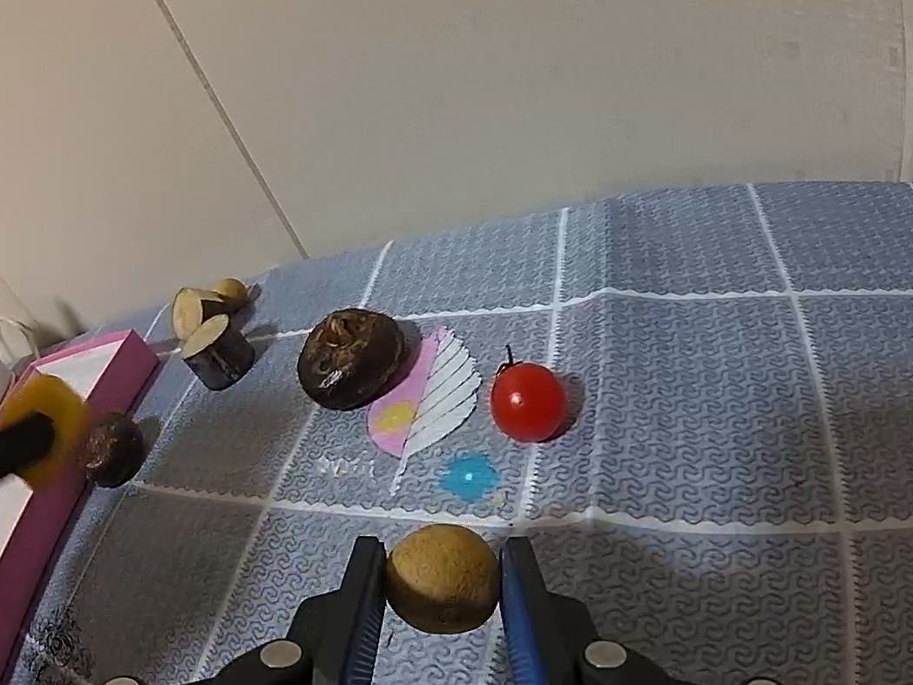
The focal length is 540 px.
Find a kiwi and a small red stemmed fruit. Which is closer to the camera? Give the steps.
Kiwi: pixel (440, 573), depth ≈ 11.0 cm
Small red stemmed fruit: pixel (527, 392), depth ≈ 17.5 cm
Compare the depths: 11.0 < 17.5
Closer: kiwi
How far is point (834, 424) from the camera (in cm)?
14.4
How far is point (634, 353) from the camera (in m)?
0.194
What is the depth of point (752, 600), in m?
0.123
